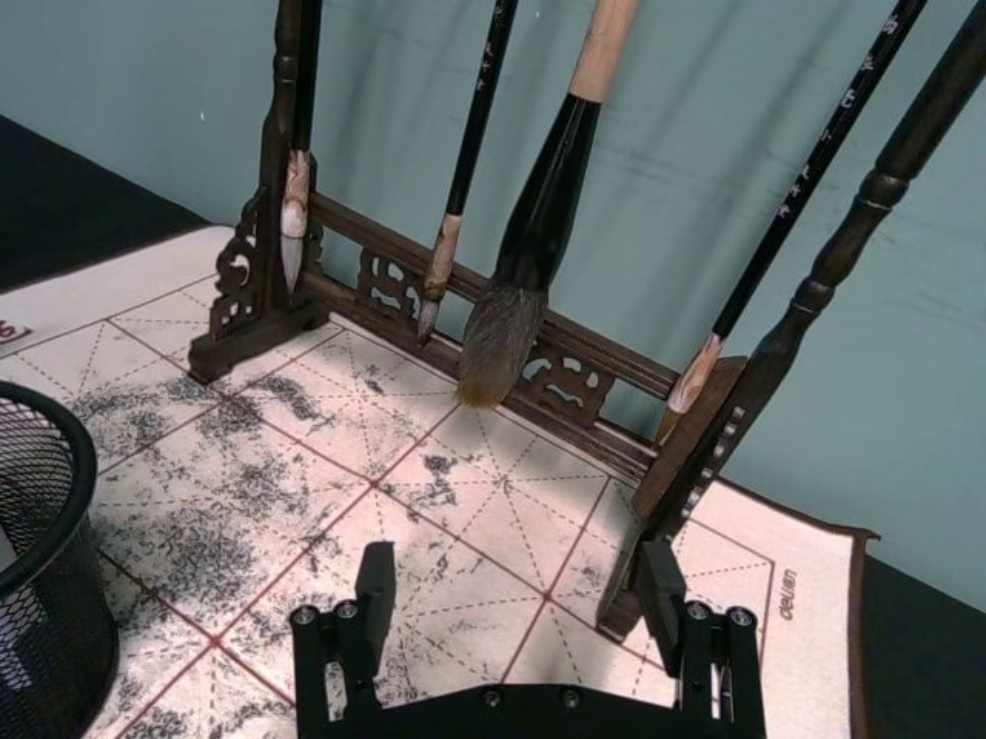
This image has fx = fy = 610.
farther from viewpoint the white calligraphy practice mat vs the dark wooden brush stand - the dark wooden brush stand
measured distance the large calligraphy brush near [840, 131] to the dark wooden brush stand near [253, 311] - 11.4 inches
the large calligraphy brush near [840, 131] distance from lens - 7.1 inches
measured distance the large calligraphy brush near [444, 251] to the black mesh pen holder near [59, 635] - 7.4 inches
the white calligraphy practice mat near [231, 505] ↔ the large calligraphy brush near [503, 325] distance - 5.8 inches
